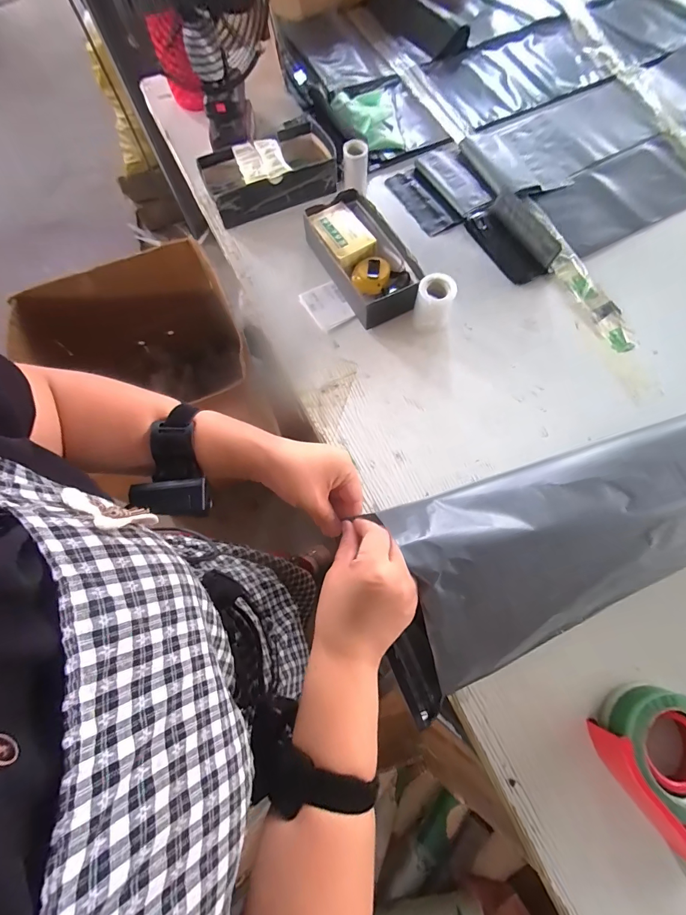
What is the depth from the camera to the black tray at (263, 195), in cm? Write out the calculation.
Edges: (209, 196), (334, 146)
Physical span across the view ≈ 23.4 cm
Span in the image = √((334 - 209)² + (196 - 146)²) = 135 px
Focal length ≈ 370 px
Distance from the camera = focal length × physical span / span in the image = 370 × 23.4 / 135 = 64.1 cm
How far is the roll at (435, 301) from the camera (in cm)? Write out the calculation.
Edges: (441, 273), (429, 331)
Physical span across the view ≈ 8.7 cm
Span in the image = √((441 - 429)² + (331 - 273)²) = 59 px
Distance from the camera = focal length × physical span / span in the image = 370 × 8.7 / 59 = 54.6 cm
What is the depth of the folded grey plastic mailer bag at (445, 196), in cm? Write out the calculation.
Edges: (416, 158), (464, 221)
Physical span across the view ≈ 13.9 cm
Span in the image = √((464 - 416)² + (221 - 158)²) = 79 px
Distance from the camera = focal length × physical span / span in the image = 370 × 13.9 / 79 = 65.1 cm
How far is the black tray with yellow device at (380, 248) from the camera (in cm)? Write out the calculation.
Edges: (329, 202), (403, 314)
Physical span across the view ≈ 21.1 cm
Span in the image = √((403 - 329)² + (314 - 202)²) = 134 px
Distance from the camera = focal length × physical span / span in the image = 370 × 21.1 / 134 = 58.3 cm
